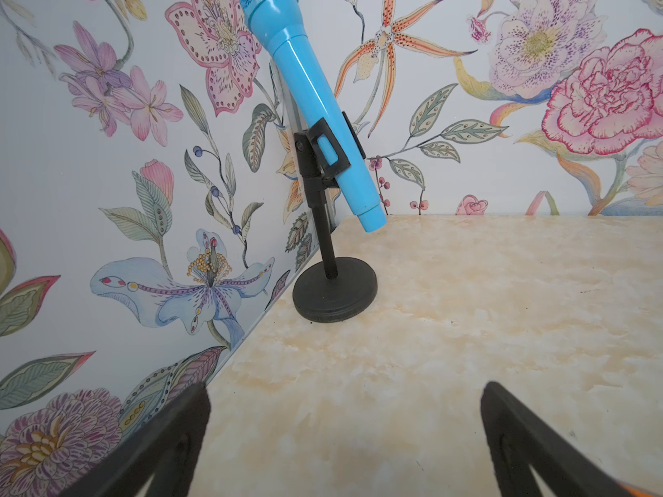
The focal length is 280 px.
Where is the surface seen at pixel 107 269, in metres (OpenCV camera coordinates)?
(-0.207, 0.018, 0.270)

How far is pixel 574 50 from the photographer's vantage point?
32.1 cm

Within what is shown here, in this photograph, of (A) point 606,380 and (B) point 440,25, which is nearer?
(A) point 606,380

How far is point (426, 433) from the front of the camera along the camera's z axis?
0.682 feet

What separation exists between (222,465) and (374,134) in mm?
453

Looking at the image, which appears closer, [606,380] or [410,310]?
[606,380]

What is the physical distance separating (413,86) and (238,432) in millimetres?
462

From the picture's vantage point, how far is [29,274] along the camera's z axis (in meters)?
0.226

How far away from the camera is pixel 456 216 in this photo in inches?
18.67

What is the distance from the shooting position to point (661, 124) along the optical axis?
1.046 feet

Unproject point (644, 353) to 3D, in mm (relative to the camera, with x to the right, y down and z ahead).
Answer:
(257, 81, 215)

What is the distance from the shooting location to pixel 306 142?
0.274 m

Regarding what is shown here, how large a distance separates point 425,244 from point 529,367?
0.220 m

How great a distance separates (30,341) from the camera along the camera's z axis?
22.8 centimetres

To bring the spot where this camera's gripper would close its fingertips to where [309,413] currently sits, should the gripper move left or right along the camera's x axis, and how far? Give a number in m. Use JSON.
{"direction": "left", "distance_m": 0.023}

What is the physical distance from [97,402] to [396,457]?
10.50 inches

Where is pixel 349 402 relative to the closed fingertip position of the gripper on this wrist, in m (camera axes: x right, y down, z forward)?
(0.011, 0.076, 0.146)

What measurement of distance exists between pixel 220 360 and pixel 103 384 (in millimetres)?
131

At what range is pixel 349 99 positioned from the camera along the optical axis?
18.24 inches

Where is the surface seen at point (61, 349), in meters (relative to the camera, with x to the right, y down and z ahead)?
(-0.222, 0.078, 0.244)

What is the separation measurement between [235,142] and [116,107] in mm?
138

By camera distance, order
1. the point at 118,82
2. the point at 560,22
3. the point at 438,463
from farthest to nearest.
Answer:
1. the point at 560,22
2. the point at 118,82
3. the point at 438,463

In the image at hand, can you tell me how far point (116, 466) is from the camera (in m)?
0.065

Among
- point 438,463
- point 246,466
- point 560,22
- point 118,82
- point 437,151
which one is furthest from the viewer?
point 437,151

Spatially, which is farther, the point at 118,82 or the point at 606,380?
the point at 118,82

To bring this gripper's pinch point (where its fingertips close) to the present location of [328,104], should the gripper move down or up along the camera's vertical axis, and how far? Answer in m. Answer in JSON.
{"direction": "up", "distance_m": 0.169}

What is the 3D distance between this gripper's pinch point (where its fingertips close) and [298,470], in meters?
0.156
